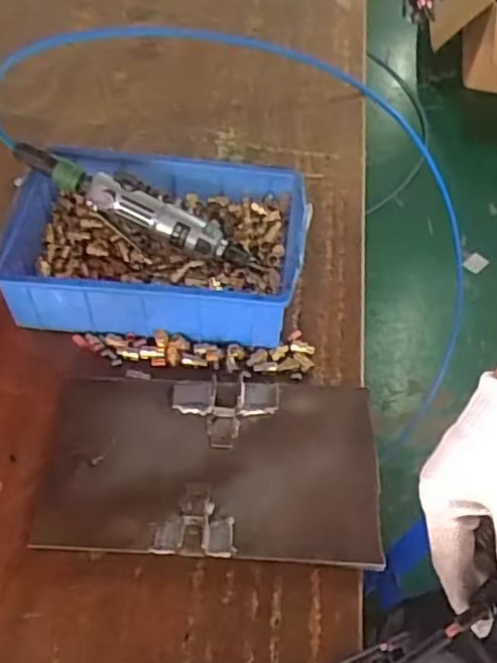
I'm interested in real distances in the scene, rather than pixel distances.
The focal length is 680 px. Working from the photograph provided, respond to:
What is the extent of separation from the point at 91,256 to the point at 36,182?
0.333 feet

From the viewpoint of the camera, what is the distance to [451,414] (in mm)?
1534

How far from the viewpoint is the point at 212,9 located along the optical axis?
1219 millimetres

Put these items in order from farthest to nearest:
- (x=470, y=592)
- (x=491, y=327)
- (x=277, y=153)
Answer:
(x=491, y=327), (x=277, y=153), (x=470, y=592)

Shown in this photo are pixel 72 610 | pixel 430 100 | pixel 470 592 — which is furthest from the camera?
pixel 430 100

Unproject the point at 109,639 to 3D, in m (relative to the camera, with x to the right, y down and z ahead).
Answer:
(-0.112, 0.248, 0.542)

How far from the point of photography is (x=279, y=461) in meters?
0.625

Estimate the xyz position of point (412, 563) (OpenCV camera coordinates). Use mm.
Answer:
(275, 389, 1111)

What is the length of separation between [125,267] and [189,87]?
36.7 cm

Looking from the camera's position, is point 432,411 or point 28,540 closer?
point 28,540

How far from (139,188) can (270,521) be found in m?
0.390

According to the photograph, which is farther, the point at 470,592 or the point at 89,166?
the point at 89,166

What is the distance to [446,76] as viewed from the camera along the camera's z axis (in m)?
2.451

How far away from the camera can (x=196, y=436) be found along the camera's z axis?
63.9cm

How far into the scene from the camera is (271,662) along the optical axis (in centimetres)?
53.3

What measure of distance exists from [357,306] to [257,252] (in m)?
0.129

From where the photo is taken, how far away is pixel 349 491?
61.0 cm

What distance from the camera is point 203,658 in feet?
1.749

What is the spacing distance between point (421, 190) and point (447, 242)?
0.180 metres

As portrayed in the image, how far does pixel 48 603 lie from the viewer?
0.557m

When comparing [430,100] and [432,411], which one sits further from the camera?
[430,100]

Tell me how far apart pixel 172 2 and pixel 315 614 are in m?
1.035

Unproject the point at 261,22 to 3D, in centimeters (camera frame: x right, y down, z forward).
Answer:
(2.3, -51.8, 118.3)
